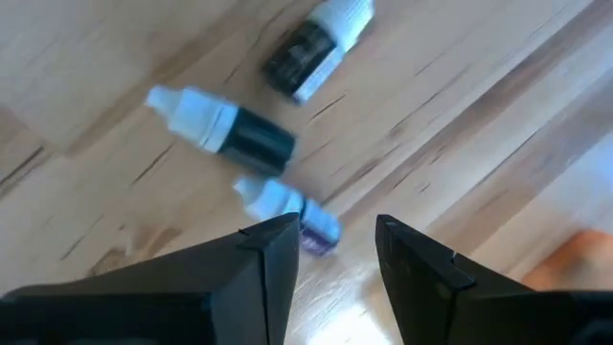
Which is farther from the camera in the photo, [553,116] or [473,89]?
[553,116]

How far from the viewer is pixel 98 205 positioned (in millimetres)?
107

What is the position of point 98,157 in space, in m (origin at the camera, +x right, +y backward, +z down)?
(-0.071, -0.102, -0.006)

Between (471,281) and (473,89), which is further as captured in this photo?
(473,89)

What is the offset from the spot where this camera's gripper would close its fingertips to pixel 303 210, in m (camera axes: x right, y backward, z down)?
(-0.014, -0.012, -0.005)

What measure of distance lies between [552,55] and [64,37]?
20.9cm

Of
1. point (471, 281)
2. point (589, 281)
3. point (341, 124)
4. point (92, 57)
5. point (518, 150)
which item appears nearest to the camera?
point (471, 281)

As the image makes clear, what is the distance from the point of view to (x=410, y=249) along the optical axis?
7.7 centimetres

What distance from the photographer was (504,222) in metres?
0.194

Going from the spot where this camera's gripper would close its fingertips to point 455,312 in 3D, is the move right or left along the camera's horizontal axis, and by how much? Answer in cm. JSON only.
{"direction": "right", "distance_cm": 1.6}

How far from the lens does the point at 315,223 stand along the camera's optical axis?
12.4 cm

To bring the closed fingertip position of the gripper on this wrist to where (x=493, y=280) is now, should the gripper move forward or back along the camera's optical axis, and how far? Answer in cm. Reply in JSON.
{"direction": "back", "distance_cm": 4.7}

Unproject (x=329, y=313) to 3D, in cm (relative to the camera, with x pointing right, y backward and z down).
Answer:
(0.9, -16.6, 7.5)

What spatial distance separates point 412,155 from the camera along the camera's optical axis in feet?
0.488

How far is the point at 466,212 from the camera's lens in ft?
0.583

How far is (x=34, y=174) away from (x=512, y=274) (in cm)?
27.0

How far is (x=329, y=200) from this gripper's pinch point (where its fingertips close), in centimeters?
3.2

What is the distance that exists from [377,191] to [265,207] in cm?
5.9

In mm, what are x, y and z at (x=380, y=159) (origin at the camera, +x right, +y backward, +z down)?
(31, -143, -7)

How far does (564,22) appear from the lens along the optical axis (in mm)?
155

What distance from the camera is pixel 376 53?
0.408 ft

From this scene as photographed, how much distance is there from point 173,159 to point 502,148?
165mm

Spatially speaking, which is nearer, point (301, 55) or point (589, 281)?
point (301, 55)

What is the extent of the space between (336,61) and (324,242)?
0.069 meters

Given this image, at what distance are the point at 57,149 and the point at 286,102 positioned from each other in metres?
0.076

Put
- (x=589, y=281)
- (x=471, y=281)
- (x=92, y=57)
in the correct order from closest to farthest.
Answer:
(x=471, y=281)
(x=92, y=57)
(x=589, y=281)

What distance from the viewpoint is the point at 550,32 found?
15.3cm
